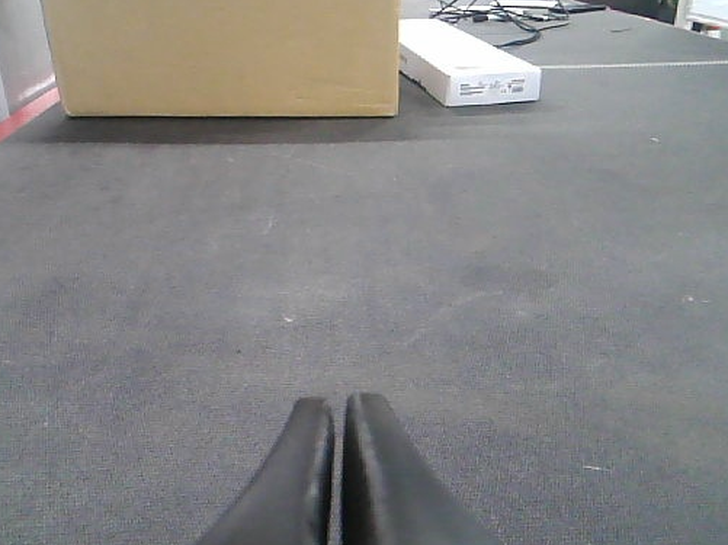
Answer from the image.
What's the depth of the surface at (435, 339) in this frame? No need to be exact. 45 cm
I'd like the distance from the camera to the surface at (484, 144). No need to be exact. 85 cm
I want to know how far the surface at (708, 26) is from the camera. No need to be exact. 169 cm
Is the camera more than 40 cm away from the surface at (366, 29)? Yes
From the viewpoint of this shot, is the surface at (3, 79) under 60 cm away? No
